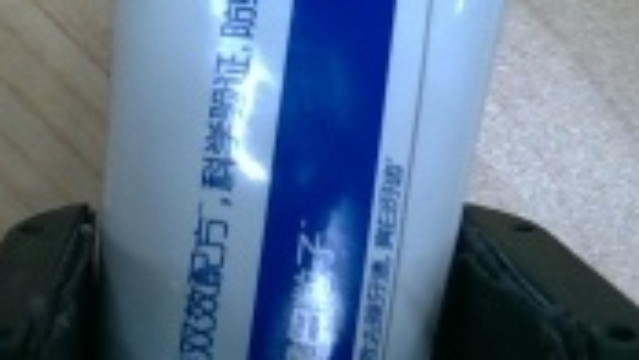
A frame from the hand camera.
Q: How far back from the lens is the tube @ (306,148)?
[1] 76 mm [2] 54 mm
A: 1
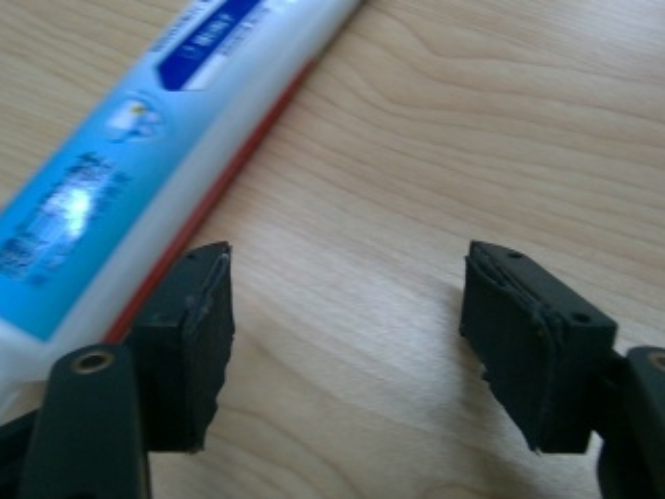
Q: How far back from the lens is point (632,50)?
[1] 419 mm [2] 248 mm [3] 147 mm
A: 3
